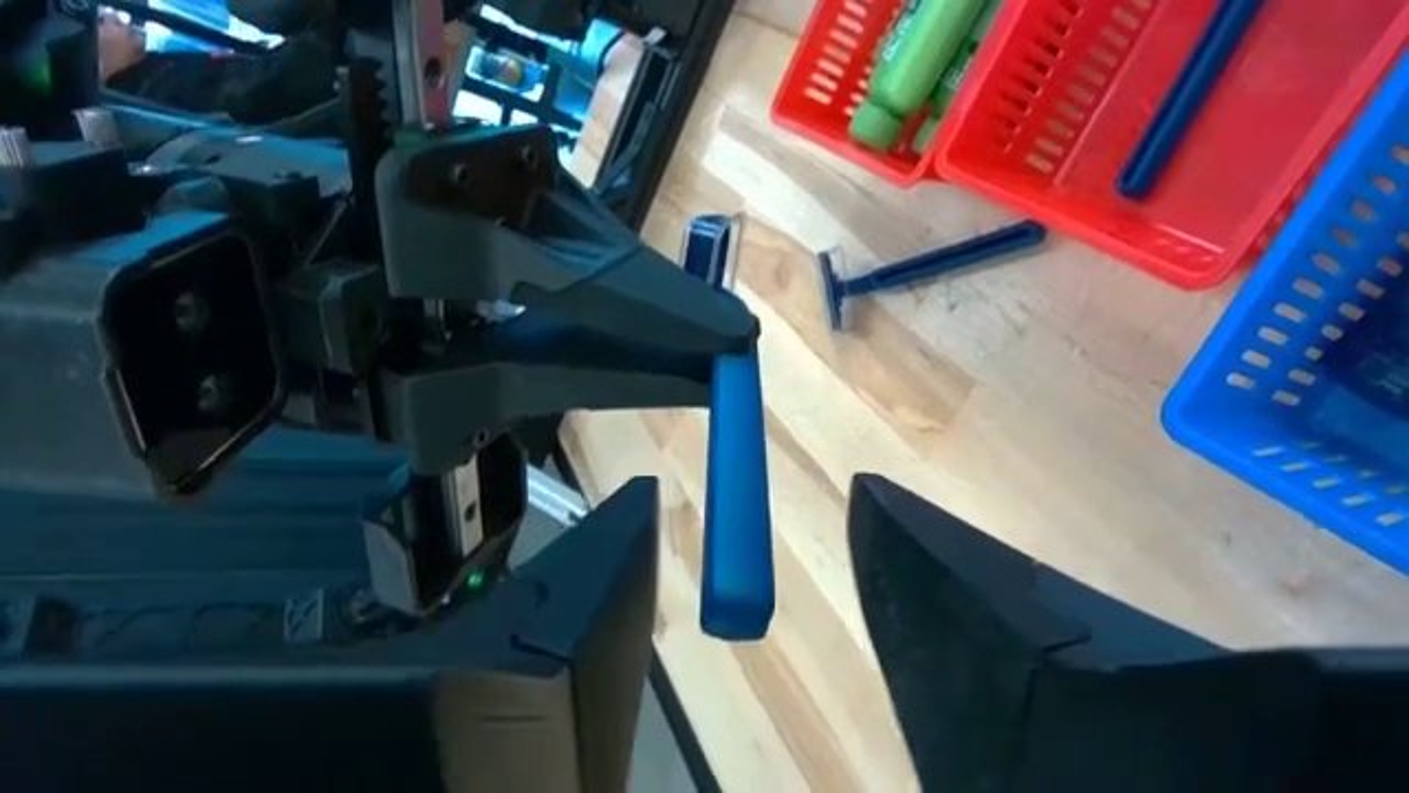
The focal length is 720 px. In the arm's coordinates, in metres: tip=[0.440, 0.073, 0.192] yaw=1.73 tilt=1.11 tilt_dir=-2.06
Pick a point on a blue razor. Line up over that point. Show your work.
Blue razor: at (734, 496)
Going straight down, the gripper lands at: (770, 516)
Error right in the picture ~ -0.003 m
Error up in the picture ~ 0.002 m
Picture right, in the arm's axes = (cos(yaw), sin(yaw)) = (cos(1.73), sin(1.73)) = (-0.159, 0.987)
Picture up, in the arm's axes = (-sin(yaw), cos(yaw)) = (-0.987, -0.159)
Move = error right * picture right + error up * picture up = -0.003 * (-0.159, 0.987) + 0.002 * (-0.987, -0.159) = (-0.001, -0.003) m
New position = tip + move = (0.440, 0.073) + (-0.001, -0.003) = (0.439, 0.070) m
Length of the move = sqrt((-0.001)**2 + (-0.003)**2) = 0.003 m
Lined up before the move (within 0.02 m)? 0.003 < 0.02, so yes
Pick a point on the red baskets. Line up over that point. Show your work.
Red baskets: at (1101, 133)
Going straight down, the gripper lands at: (770, 516)
Error right in the picture ~ -0.039 m (measured in the arm's xy plane; from this camera angle, the point appears right of the landing spot)
Error up in the picture ~ 0.150 m
Picture right, in the arm's axes = (cos(yaw), sin(yaw)) = (cos(1.73), sin(1.73)) = (-0.159, 0.987)
Picture up, in the arm's axes = (-sin(yaw), cos(yaw)) = (-0.987, -0.159)
Move = error right * picture right + error up * picture up = -0.039 * (-0.159, 0.987) + 0.150 * (-0.987, -0.159) = (-0.142, -0.062) m
New position = tip + move = (0.440, 0.073) + (-0.142, -0.062) = (0.298, 0.011) m
Length of the move = sqrt((-0.142)**2 + (-0.062)**2) = 0.155 m
Lined up before the move (within 0.02 m)? 0.155 >= 0.02, so no
